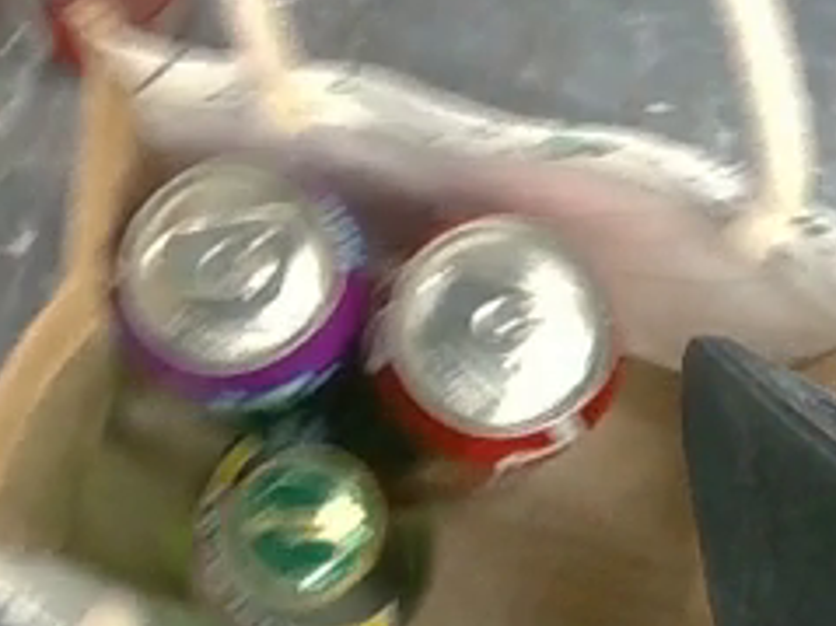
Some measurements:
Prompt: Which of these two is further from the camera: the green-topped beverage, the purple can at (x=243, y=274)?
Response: The purple can is further away.

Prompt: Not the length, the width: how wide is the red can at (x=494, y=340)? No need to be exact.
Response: Best guess: 0.06 m.

